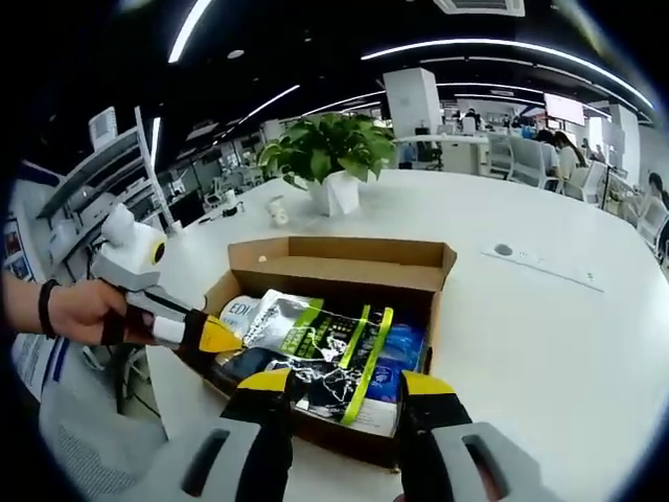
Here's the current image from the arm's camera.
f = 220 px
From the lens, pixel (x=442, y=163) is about 2.59 metres away.
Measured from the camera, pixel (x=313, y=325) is 0.21 metres away.
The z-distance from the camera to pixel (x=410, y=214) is 0.54 metres.
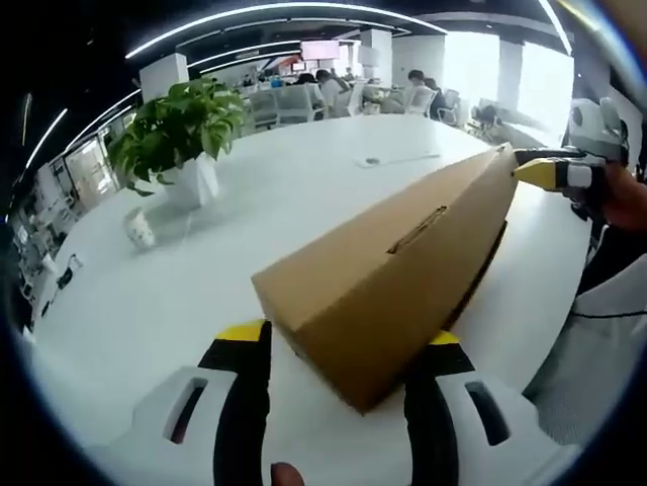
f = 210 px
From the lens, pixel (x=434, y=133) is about 0.81 metres away.
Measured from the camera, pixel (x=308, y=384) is 0.19 metres away.
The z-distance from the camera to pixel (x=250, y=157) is 0.67 metres.
